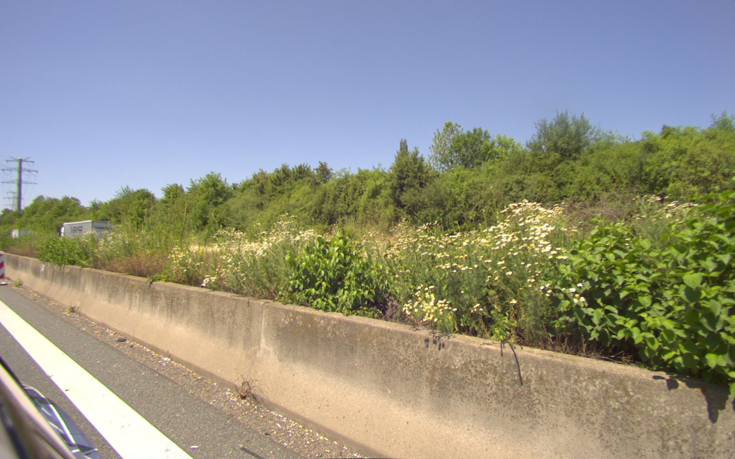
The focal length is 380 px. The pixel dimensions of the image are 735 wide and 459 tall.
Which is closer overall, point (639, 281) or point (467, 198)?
point (639, 281)

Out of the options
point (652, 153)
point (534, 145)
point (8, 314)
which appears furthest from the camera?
point (534, 145)

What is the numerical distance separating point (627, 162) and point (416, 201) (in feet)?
42.9

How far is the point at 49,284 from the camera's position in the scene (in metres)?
9.47

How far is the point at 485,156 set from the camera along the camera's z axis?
1629 inches

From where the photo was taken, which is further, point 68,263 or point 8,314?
point 68,263

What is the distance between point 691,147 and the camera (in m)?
20.6

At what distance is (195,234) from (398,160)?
32855 mm

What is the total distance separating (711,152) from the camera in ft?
67.3

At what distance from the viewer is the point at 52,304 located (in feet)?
27.4

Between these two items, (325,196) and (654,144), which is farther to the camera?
(325,196)

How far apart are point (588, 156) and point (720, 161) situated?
6938 millimetres

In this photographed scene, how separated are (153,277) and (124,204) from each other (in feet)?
273

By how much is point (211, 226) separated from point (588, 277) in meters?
50.1

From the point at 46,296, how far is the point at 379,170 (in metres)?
31.2

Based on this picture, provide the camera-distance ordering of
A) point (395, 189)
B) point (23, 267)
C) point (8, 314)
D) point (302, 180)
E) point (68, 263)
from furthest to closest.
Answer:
point (302, 180), point (395, 189), point (23, 267), point (68, 263), point (8, 314)

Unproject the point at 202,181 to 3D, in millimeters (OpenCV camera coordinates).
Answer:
(-24519, -6942, 58726)

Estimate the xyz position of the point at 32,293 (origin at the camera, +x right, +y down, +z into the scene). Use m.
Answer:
(-8.61, 1.67, 9.98)

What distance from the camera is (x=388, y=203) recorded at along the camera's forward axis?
34.8 m

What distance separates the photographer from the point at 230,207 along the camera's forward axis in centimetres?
4967

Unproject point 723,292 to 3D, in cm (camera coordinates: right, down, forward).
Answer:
(172, 30, 182)

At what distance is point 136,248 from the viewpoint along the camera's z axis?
25.1ft

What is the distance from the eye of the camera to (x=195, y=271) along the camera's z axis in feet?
16.4
